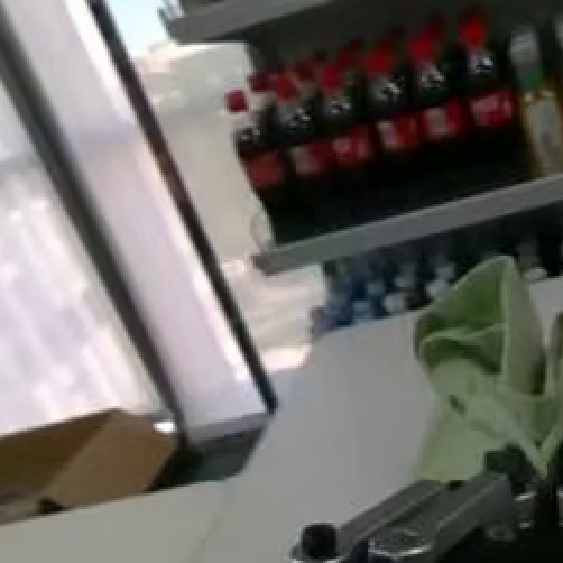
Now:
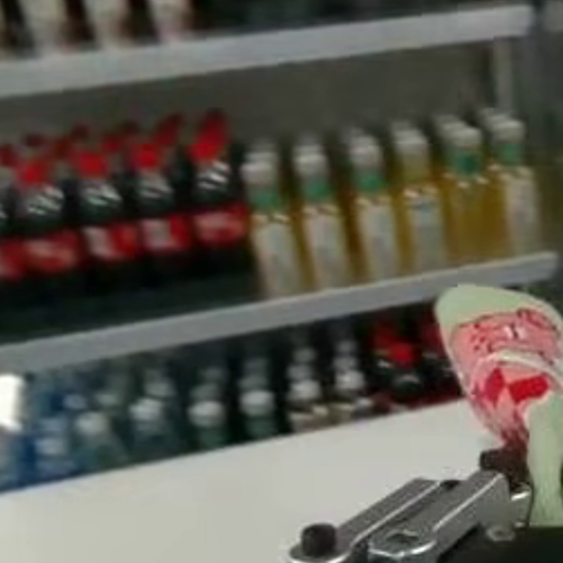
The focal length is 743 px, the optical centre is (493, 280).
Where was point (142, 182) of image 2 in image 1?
[421, 73]
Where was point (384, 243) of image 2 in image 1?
out of view
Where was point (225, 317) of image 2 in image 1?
[502, 196]
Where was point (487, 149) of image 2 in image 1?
out of view
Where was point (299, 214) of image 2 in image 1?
out of view
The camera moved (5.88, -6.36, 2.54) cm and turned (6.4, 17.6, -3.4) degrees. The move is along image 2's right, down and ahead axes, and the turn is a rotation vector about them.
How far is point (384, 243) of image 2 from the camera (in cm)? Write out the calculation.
In image 1: out of view, so can't triangulate
Estimated depth ≈ 107.7 cm
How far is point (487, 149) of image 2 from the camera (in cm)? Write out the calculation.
In image 1: out of view, so can't triangulate
Estimated depth ≈ 112.5 cm
